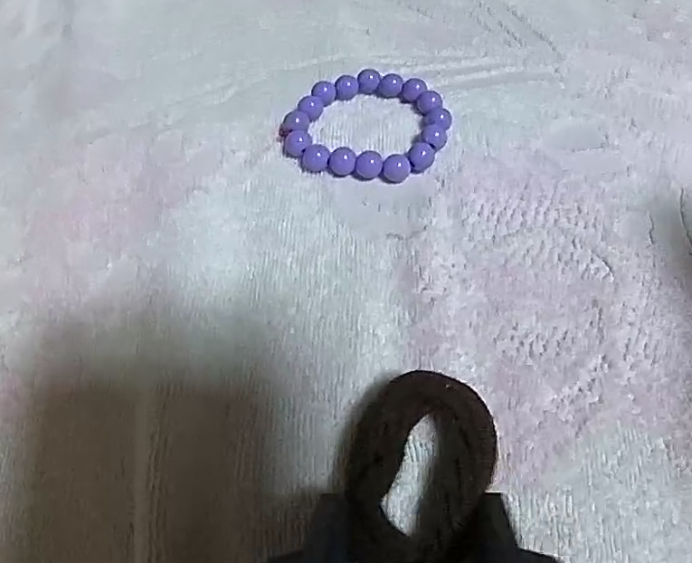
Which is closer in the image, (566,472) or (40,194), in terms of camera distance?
(566,472)

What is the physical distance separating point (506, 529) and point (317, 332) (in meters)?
0.075

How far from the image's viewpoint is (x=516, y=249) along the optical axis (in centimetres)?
16.8

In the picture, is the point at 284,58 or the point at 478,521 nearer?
the point at 478,521

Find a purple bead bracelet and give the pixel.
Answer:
[368,128]

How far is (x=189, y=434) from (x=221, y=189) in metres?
0.090

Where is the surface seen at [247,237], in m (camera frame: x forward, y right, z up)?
(0.177, -0.032, 0.014)

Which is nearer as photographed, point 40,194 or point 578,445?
point 578,445

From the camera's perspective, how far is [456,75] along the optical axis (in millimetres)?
233

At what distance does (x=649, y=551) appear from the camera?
0.108 metres

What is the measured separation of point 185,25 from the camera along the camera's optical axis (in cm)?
29.8

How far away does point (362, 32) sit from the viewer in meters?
0.268

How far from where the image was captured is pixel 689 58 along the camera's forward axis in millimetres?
266

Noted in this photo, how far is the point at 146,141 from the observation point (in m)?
0.217

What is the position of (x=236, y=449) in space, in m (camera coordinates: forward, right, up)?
(0.134, -0.028, -0.041)

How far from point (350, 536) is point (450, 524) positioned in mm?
22

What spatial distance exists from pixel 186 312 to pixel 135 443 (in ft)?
0.138

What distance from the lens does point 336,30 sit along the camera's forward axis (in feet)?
0.890

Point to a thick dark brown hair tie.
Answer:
[421, 481]

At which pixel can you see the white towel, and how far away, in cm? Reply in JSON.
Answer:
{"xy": [136, 254], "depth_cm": 17.8}
